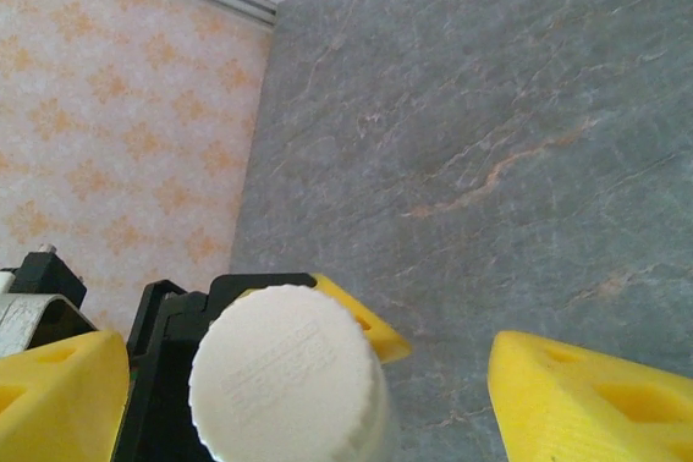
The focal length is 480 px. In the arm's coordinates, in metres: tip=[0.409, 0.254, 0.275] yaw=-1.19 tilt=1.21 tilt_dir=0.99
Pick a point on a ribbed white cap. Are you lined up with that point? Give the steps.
Ribbed white cap: at (286, 380)
Going straight down, the gripper lands at: (352, 356)
Error right in the picture ≈ -0.009 m
Error up in the picture ≈ -0.005 m
Picture right, in the arm's axes = (cos(yaw), sin(yaw)) = (cos(-1.19), sin(-1.19)) = (0.372, -0.928)
Picture up, in the arm's axes = (-sin(yaw), cos(yaw)) = (0.928, 0.372)
Move = error right * picture right + error up * picture up = -0.009 * (0.372, -0.928) + (-0.005) * (0.928, 0.372) = (-0.008, 0.006) m
Target = tip + move = (0.409, 0.254) + (-0.008, 0.006) = (0.401, 0.260) m
Length of the move = sqrt((-0.008)^2 + 0.006^2) = 0.010 m
Lined up (within 0.02 m)? 0.010 < 0.02, so yes
